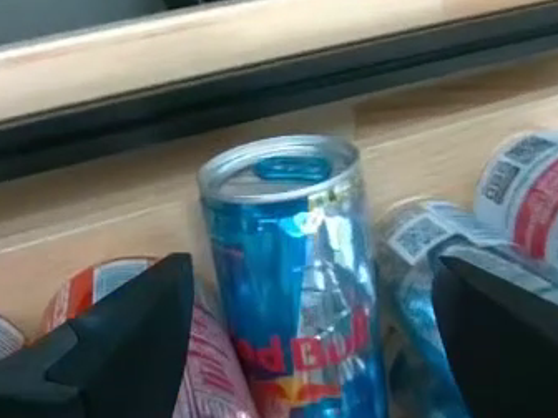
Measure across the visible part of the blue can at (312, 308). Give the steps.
Actual size: about 4.7 cm
Edge pixels: (227, 320), (373, 301)
Apparent size = sqrt((373 - 227)^2 + (320 - 301)^2) = 147 px
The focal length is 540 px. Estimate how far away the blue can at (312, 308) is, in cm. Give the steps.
Depth = focal length * actual size / apparent size = 540 * 4.7 / 147 = 17.3 cm
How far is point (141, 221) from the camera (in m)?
0.19
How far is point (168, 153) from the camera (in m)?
0.22
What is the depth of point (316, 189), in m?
0.15
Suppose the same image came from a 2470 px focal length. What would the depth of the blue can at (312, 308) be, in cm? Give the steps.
Depth = focal length * actual size / apparent size = 2470 * 4.7 / 147 = 79.0 cm
